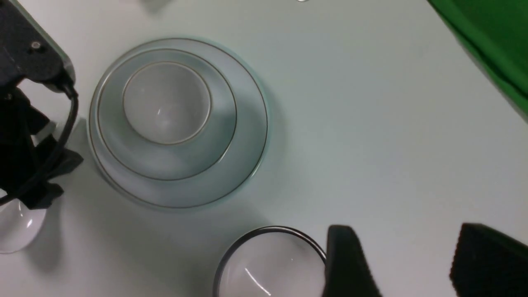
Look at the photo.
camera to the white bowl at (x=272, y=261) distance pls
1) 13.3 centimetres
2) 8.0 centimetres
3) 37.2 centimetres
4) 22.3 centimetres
3
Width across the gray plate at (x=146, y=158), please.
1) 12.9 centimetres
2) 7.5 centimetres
1
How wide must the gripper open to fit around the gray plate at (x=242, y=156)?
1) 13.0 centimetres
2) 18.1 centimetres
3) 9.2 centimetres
2
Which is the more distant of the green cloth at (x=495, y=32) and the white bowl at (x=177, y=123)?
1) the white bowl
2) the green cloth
2
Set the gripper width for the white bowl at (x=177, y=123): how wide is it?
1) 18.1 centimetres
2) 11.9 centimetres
1
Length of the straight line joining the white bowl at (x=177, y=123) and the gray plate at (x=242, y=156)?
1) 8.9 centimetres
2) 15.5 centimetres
1
